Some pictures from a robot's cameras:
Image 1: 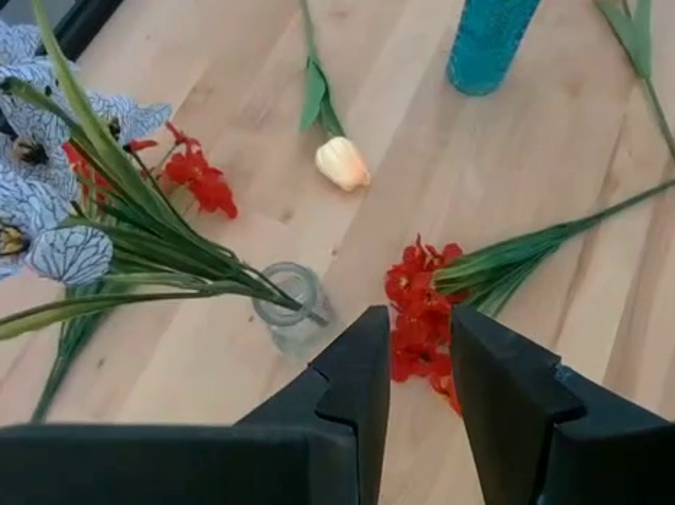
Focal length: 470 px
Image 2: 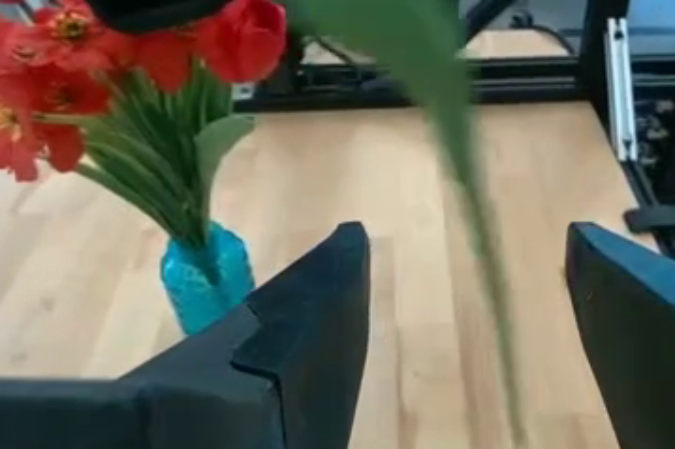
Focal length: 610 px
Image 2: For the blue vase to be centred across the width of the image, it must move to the right.
